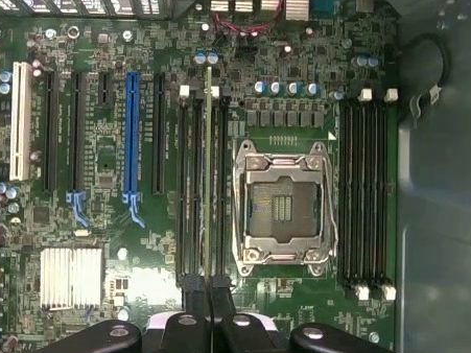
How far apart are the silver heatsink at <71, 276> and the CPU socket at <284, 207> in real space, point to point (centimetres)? That's roughly 16.6 cm.
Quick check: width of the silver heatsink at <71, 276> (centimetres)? Something like 4.6 cm.
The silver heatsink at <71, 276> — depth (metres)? 0.300 m.
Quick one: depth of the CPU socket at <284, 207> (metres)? Somewhere near 0.312 m.
